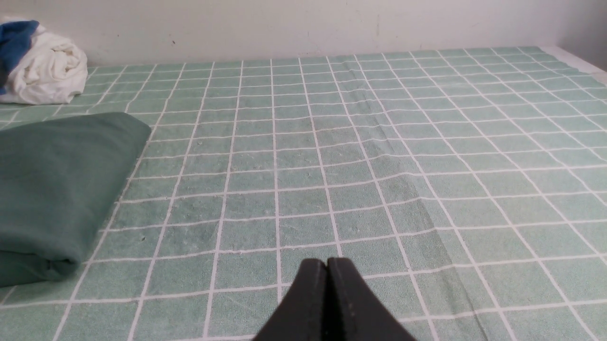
Please give distance of the spot at pixel (386, 192) from the spot at pixel (447, 259). I need it in mm.
Answer: Looks like 98 millimetres.
The spot at pixel (252, 315) or the spot at pixel (593, 85): which one is nearer the camera?
Answer: It's the spot at pixel (252, 315).
What is the range offset of the spot at pixel (139, 132) behind the spot at pixel (238, 258), in mm?
Answer: Approximately 125 millimetres.
need distance the spot at pixel (252, 315) to the spot at pixel (593, 85)
I need it in mm.
Answer: The distance is about 620 millimetres.
Depth ordering question: the spot at pixel (64, 178) in front of the spot at pixel (386, 192) relative to the camera?
Answer: yes
The spot at pixel (447, 259) is how far from the camera, in mm?
Answer: I'd say 333 millimetres.
Give the 3D distance separating the spot at pixel (238, 258) and the spot at pixel (139, 132). I need it in mm.
Answer: Around 211 millimetres.
